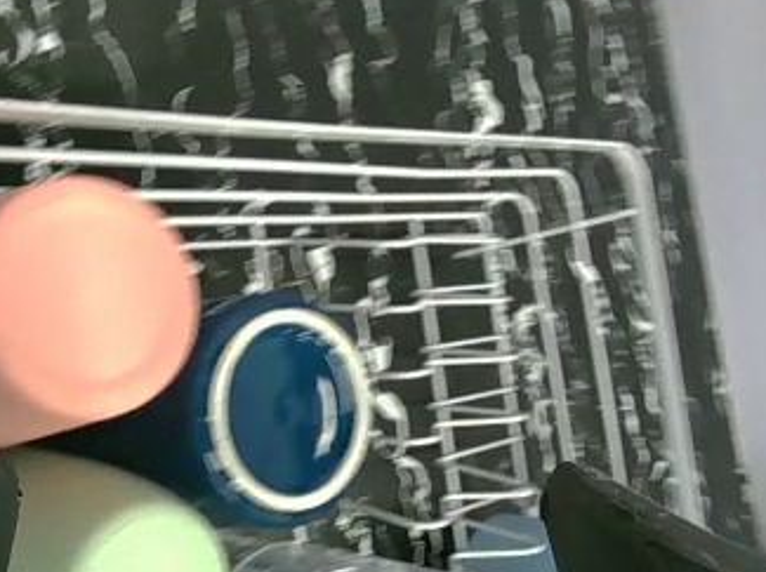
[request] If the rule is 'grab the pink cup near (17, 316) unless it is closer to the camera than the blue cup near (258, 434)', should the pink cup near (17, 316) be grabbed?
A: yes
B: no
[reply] B
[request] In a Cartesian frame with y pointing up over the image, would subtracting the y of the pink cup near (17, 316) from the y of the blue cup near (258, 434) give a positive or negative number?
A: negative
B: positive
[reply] A
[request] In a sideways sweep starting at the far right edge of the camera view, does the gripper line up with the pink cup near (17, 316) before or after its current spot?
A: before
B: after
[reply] B
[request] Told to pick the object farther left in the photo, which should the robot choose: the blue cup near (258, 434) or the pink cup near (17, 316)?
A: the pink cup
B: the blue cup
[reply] A
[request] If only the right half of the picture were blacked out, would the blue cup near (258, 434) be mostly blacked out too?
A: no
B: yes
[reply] A
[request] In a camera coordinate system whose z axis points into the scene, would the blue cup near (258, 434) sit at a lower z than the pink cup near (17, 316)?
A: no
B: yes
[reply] A
